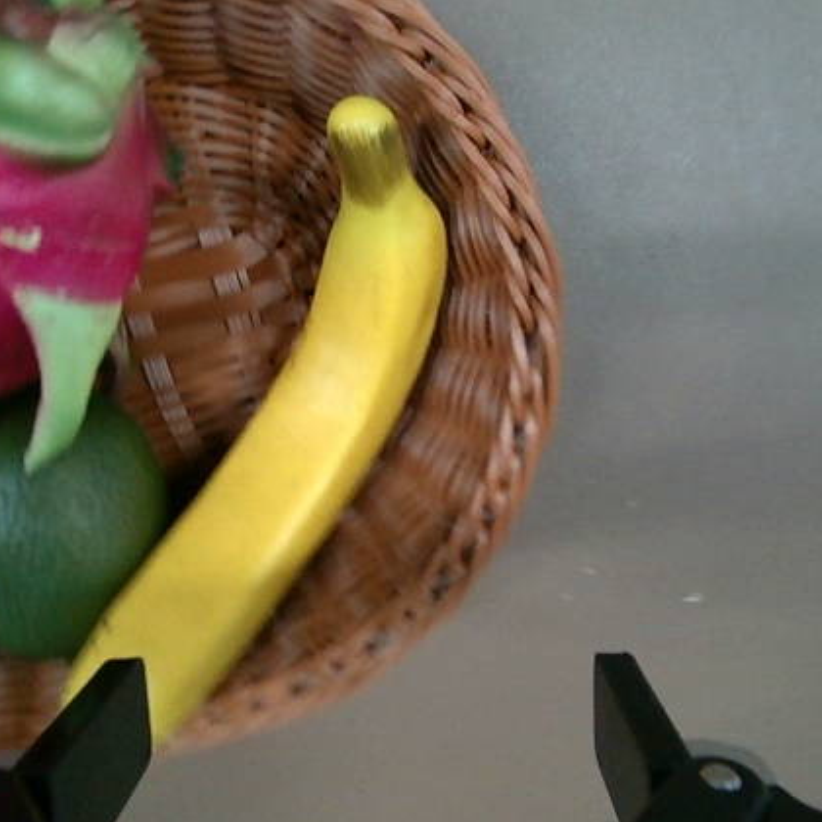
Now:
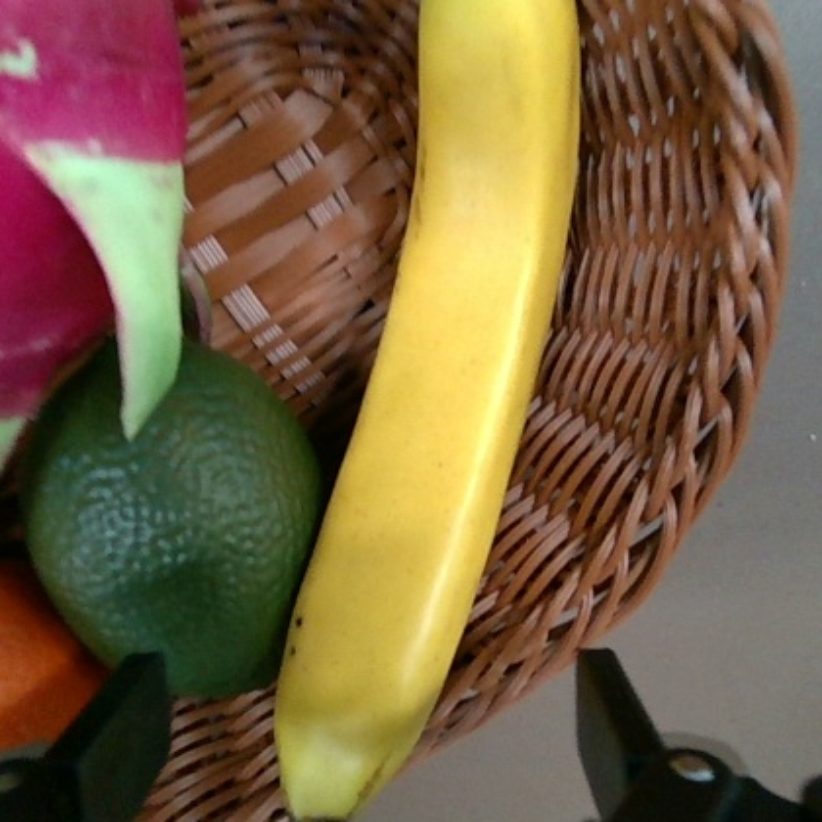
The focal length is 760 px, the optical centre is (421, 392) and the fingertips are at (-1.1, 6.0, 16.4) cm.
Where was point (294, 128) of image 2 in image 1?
[235, 257]
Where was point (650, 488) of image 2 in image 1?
[392, 605]
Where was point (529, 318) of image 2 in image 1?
[345, 460]
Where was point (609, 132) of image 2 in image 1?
[453, 338]
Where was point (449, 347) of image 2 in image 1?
[281, 463]
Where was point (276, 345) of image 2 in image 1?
[172, 407]
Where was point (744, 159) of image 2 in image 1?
[514, 403]
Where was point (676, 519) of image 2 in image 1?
[405, 634]
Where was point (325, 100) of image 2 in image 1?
[263, 246]
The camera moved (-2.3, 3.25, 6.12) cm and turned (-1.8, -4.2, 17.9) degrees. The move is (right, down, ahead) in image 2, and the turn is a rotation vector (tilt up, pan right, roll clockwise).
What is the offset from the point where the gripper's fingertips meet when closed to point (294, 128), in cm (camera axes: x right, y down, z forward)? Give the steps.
Same point in image 1: (235, 257)
Lens distortion: small
With the camera's turn undone = (235, 257) rotated by (1.8, 4.2, -17.9) degrees = (256, 290)
Disparity in y = 290 − 128 = 162 px
Pixels from centre = 290 − 392 = -102 px
Depth = (focal length × move down − pixels from centre × move ahead) ÷ disparity = (760 × 3.25 − (-102) × 6.12) ÷ 162 = (2470 − (-624.24)) ÷ 162 = 3094.24 ÷ 162 = 19.1 cm
Right of the camera = (x − centre x) × depth ÷ focal length = (294 − 421) × 19.1 ÷ 760 = -3.2 cm
Down from the camera = (y − centre y) × depth ÷ focal length = (128 − 392) × 19.1 ÷ 760 = -6.6 cm
From the fingertips = (right, down, depth) − fingertips = (-3.2, -6.6, 19.1) − (-1.1, 6.0, 16.4) = (-2.1, -12.6, 2.7) cm
If I closed now, would that point be between the fingertips? no
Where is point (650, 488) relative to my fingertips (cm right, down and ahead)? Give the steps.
Same point in image 1: (392, 605)
Lens distortion: small
With the camera's turn undone = (392, 605) rotated by (1.8, 4.2, -17.9) degrees = (510, 570)
Disparity in x = 510 − 650 = -140 px
Pixels from centre = 510 − 421 = 89 px
Depth = (focal length × move right − pixels from centre × move ahead) ÷ disparity = (760 × (-2.3) − 89 × 6.12) ÷ (-140) = (-1748 − 544.68) ÷ (-140) = -2292.68 ÷ (-140) = 16.4 cm
Right of the camera = (x − centre x) × depth ÷ focal length = (650 − 421) × 16.4 ÷ 760 = 4.9 cm
Down from the camera = (y − centre y) × depth ÷ focal length = (488 − 392) × 16.4 ÷ 760 = 2.1 cm
From the fingertips = (right, down, depth) − fingertips = (4.9, 2.1, 16.4) − (-1.1, 6.0, 16.4) = (6.0, -3.9, 0.0) cm
If I closed now, would that point be between the fingertips? no
